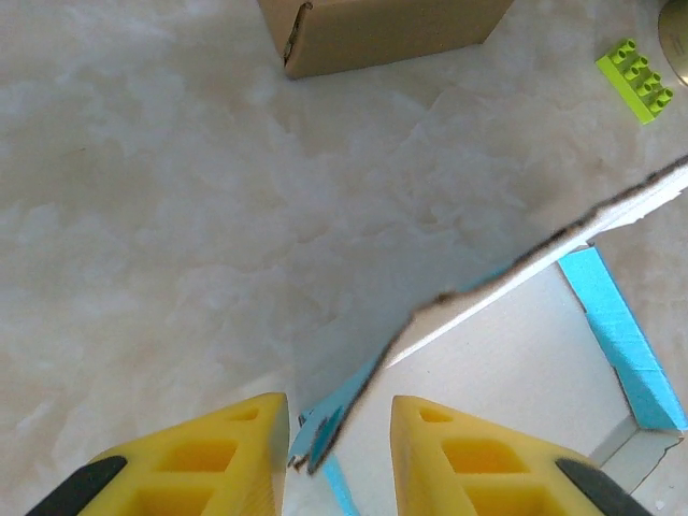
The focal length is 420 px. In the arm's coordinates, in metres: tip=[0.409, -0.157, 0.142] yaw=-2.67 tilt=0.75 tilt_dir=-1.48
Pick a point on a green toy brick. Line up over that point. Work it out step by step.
Green toy brick: pixel (625, 67)
Where the gripper would land: (257, 386)
Offset right in the image ≈ 0.267 m
Offset up in the image ≈ 0.233 m
Image right, in the arm's axes = (cos(yaw), sin(yaw)) = (cos(-2.67), sin(-2.67)) = (-0.891, -0.454)
Image up, in the arm's axes = (-sin(yaw), cos(yaw)) = (0.454, -0.891)
Move = offset right × image right + offset up × image up = 0.267 × (-0.891, -0.454) + 0.233 × (0.454, -0.891) = (-0.132, -0.329) m
Target = tip + move = (0.409, -0.157) + (-0.132, -0.329) = (0.277, -0.486) m
Distance to move = √((-0.132)² + (-0.329)²) = 0.354 m
Lined up already (within 0.02 m)? 0.354 ≥ 0.02, so no
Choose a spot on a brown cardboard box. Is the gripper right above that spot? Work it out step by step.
Brown cardboard box: pixel (320, 37)
Where the gripper would land: (257, 386)
Offset right in the image ≈ 0.019 m
Offset up in the image ≈ 0.177 m
Image right, in the arm's axes = (cos(yaw), sin(yaw)) = (cos(-2.67), sin(-2.67)) = (-0.891, -0.454)
Image up, in the arm's axes = (-sin(yaw), cos(yaw)) = (0.454, -0.891)
Move = offset right × image right + offset up × image up = 0.019 × (-0.891, -0.454) + 0.177 × (0.454, -0.891) = (0.063, -0.166) m
Target = tip + move = (0.409, -0.157) + (0.063, -0.166) = (0.472, -0.323) m
Distance to move = √(0.063² + (-0.166)²) = 0.178 m
Lined up (within 0.02 m)? 0.178 ≥ 0.02, so no
